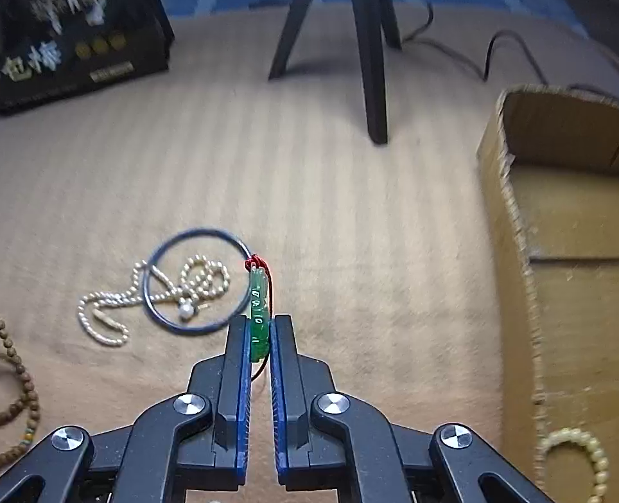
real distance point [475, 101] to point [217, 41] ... 10.4 inches
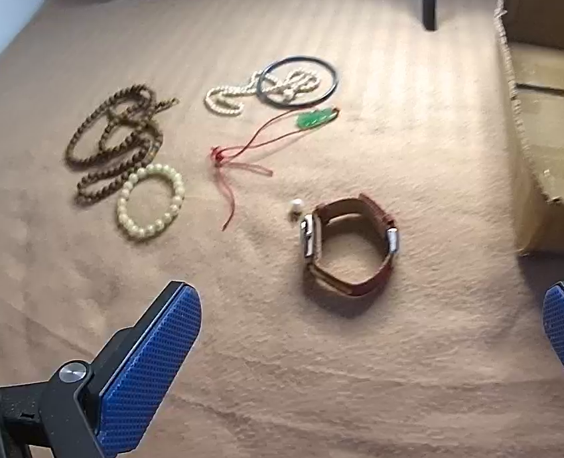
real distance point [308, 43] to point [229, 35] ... 3.7 inches
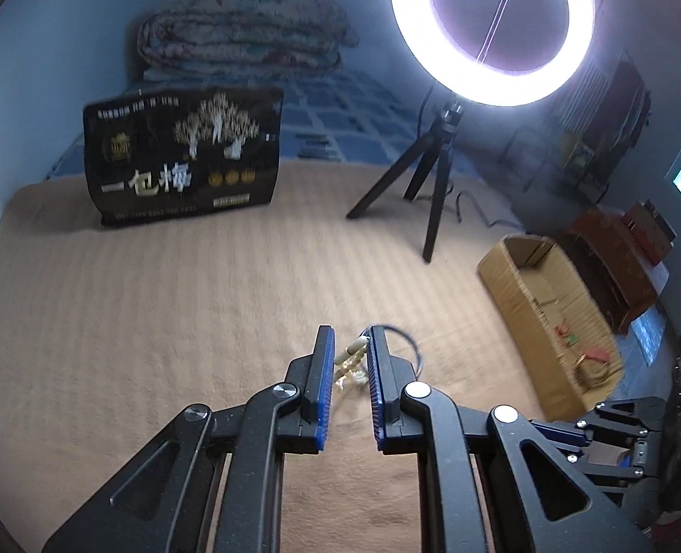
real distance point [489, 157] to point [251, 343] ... 80.7 inches
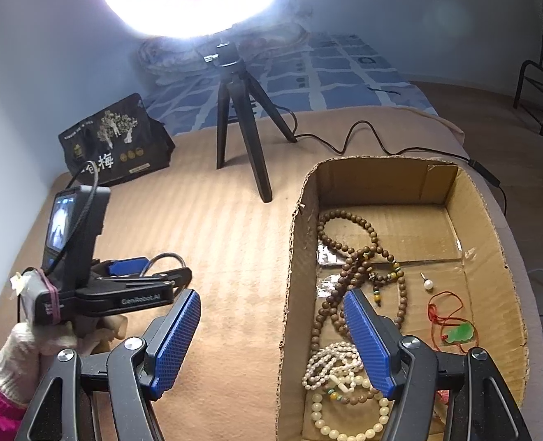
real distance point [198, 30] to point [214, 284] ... 11.1 inches
